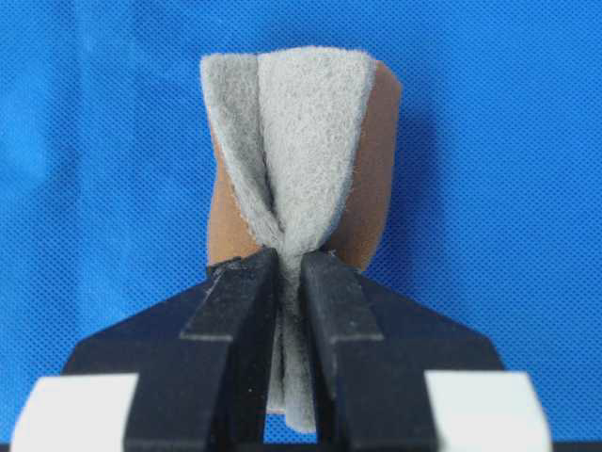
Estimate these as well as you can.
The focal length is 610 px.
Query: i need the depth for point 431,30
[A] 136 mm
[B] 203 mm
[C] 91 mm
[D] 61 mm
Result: B
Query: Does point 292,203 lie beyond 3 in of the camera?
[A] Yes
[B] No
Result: A
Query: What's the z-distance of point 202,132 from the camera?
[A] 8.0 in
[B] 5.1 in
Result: A
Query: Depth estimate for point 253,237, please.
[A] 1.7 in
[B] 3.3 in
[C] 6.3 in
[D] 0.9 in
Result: C
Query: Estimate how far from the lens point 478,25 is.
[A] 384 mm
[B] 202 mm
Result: B
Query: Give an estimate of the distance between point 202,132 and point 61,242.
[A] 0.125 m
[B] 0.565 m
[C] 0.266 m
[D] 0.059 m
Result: D
